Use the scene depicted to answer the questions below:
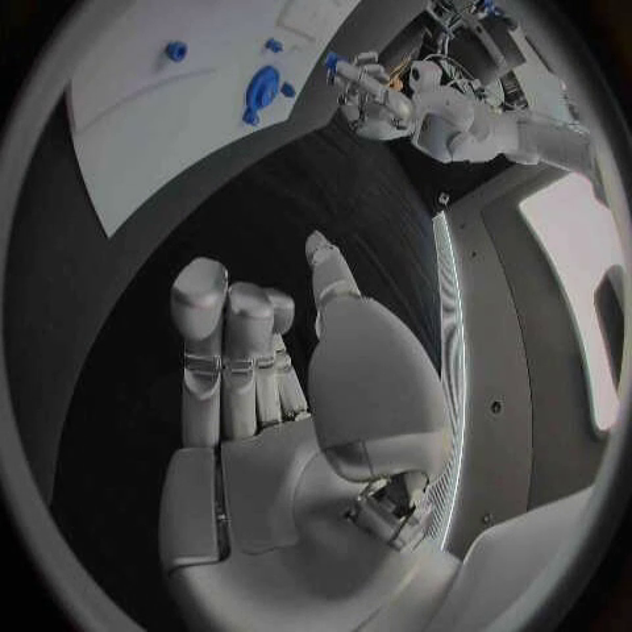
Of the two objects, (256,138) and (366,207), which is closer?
(256,138)

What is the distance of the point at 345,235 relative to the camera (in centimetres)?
95.7

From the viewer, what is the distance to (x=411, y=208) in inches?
67.22

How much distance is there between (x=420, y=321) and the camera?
1216 millimetres

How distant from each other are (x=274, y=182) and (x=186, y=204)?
65.9cm

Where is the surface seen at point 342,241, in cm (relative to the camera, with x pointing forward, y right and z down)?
(93.3, 17.5, -32.6)

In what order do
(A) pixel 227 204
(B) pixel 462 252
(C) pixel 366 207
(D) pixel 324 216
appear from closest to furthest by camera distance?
(A) pixel 227 204 < (D) pixel 324 216 < (C) pixel 366 207 < (B) pixel 462 252

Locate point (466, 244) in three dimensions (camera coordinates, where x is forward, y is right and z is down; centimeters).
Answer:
(160.8, 190.2, -70.1)

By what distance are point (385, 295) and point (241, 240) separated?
83.3cm

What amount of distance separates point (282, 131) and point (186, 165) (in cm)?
28.9

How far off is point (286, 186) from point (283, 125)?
19.92 inches

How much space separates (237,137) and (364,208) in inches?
43.27

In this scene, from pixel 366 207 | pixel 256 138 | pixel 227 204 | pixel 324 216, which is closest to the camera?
pixel 256 138

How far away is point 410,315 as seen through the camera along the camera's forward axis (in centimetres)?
114.2

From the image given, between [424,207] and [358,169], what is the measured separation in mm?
1528

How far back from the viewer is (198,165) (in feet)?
0.65

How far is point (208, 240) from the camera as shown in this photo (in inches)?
20.89

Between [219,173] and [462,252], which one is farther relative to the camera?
[462,252]

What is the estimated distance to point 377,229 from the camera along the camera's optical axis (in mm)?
1155

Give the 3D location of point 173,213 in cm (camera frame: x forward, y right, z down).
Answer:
(21.4, -21.8, -12.9)

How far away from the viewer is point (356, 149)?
1344 millimetres

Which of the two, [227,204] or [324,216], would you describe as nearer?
[227,204]

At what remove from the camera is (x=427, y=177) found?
1934 mm
